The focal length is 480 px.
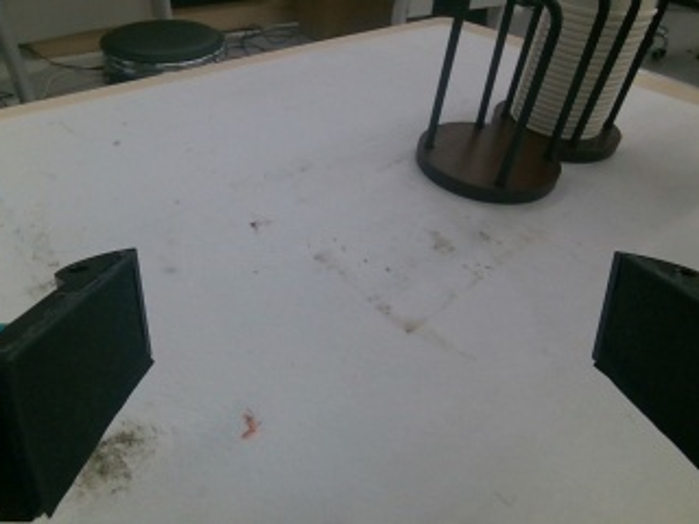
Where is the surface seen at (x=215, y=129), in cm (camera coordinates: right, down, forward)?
(-11.1, -10.9, 38.8)

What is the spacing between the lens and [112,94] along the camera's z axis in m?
0.43

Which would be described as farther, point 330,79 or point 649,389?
point 330,79

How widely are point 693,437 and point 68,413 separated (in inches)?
3.73

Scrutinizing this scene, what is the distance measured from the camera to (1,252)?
25.9 cm

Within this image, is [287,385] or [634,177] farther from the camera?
[634,177]

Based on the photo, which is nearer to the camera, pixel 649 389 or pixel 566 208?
pixel 649 389

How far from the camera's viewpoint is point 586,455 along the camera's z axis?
0.650 ft

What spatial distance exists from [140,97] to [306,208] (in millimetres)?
230

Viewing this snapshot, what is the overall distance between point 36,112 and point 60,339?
420 millimetres

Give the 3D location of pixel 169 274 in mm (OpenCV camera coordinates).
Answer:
(-99, 7, 256)

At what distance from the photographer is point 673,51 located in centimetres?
273.6

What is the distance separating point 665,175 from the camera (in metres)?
0.39

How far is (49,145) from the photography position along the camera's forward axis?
1.154 feet

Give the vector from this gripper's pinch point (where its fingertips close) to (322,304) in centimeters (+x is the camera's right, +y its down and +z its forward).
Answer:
(-1.9, 1.5, 13.5)

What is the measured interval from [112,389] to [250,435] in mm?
124

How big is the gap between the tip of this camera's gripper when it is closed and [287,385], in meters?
0.11

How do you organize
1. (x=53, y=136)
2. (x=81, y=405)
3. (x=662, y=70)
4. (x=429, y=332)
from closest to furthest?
(x=81, y=405), (x=429, y=332), (x=53, y=136), (x=662, y=70)

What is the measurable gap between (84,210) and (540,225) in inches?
11.67

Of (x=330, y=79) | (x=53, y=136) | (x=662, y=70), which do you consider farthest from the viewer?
(x=662, y=70)

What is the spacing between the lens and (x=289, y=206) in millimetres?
314

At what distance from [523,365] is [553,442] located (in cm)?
3.9

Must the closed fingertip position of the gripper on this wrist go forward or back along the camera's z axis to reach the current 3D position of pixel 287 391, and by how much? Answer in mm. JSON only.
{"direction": "forward", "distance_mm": 94}

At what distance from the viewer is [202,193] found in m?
0.32

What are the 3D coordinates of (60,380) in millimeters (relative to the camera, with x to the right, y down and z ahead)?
(-40, 16, 63)

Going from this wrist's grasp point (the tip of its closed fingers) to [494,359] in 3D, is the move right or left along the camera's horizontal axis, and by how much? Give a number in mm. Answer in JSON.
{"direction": "right", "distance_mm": 65}

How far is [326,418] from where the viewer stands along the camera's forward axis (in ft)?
0.66
